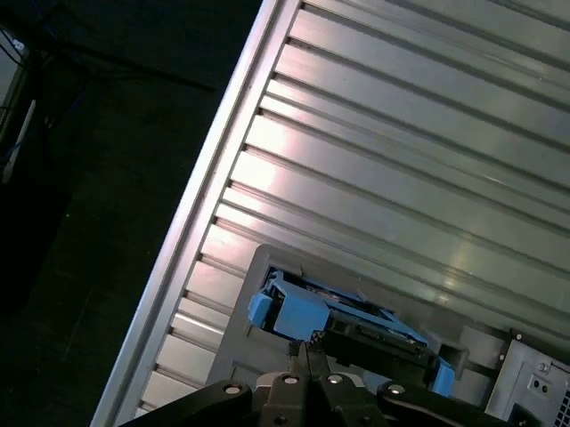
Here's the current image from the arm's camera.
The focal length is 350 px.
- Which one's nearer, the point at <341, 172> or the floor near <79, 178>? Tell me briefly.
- I'd say the point at <341, 172>.
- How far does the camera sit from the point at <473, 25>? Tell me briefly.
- Somewhere near 35.5 cm.
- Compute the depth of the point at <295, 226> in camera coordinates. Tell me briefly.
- The point at <295, 226> sits about 35.4 cm away.
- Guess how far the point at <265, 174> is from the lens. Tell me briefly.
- It's about 35.6 cm away.
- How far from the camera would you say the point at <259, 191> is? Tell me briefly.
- 35.6 cm.
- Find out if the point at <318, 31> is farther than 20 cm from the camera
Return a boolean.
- true
